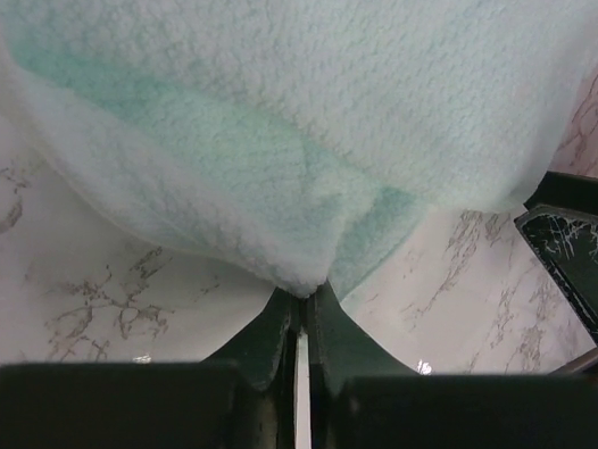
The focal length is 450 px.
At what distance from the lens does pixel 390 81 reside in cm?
13.3

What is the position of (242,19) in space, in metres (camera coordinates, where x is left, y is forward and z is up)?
(0.013, 0.104, 0.048)

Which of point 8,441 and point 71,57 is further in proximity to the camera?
point 71,57

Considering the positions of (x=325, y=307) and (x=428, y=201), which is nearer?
(x=325, y=307)

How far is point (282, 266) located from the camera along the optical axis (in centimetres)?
12.8

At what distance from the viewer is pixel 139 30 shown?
94 millimetres

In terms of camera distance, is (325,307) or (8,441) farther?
(325,307)

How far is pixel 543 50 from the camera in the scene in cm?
16.4

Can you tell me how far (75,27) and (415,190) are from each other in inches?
4.27

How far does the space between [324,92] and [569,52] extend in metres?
0.12

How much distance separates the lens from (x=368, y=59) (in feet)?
0.42

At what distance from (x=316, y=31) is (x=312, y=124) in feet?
0.08

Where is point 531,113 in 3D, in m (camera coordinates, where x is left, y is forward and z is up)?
(-0.088, 0.166, 0.042)

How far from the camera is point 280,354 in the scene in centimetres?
8.4

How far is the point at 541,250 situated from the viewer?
162mm

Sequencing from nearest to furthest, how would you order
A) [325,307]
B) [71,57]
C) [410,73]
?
[71,57], [325,307], [410,73]

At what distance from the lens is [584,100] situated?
218mm

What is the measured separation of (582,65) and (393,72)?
0.336 ft

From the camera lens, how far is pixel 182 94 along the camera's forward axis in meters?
0.11

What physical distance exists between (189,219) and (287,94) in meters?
0.04

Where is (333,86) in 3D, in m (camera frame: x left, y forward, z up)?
(-0.010, 0.124, 0.038)

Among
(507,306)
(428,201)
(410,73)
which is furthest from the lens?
(507,306)

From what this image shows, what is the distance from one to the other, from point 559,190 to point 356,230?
0.345 ft
